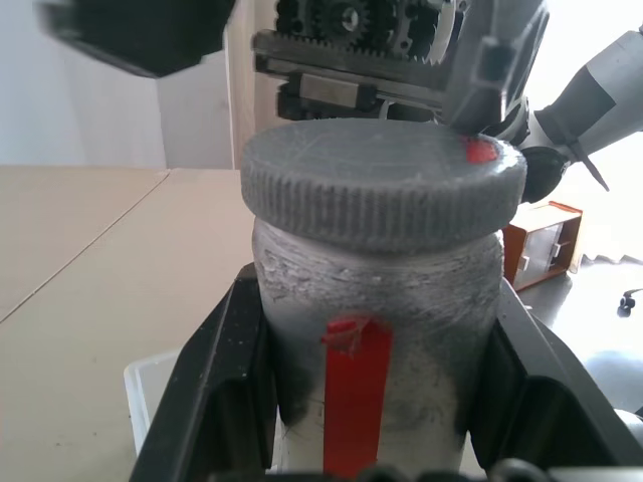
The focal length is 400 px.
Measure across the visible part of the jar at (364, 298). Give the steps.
Physical span ≈ 3.9 cm
Edge pixels: (261, 298), (497, 298)
Span in the image = 497 − 261 = 236 px
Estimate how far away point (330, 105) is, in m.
0.116
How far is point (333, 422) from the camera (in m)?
0.066
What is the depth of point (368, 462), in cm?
7.0
